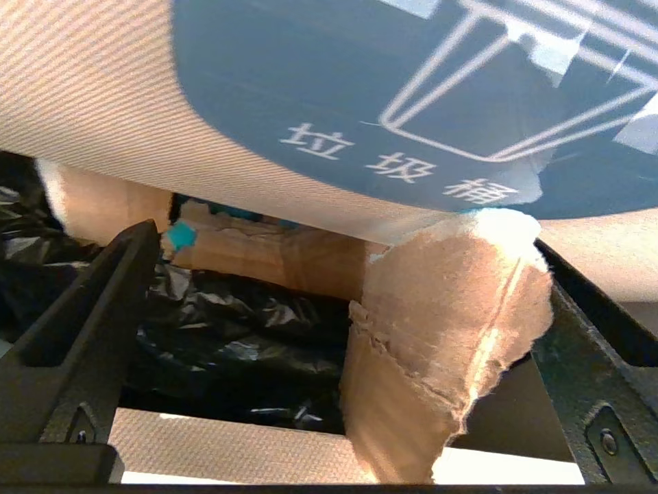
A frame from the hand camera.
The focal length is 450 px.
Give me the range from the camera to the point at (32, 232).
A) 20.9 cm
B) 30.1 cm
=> A
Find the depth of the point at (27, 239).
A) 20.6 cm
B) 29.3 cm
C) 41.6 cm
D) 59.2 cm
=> A
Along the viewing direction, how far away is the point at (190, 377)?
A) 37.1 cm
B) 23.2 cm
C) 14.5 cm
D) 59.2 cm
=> B
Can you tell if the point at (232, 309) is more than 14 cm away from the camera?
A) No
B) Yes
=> B
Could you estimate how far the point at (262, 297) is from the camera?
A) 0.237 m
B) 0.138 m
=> A
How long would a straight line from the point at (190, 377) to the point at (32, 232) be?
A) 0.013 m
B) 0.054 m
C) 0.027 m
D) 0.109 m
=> D
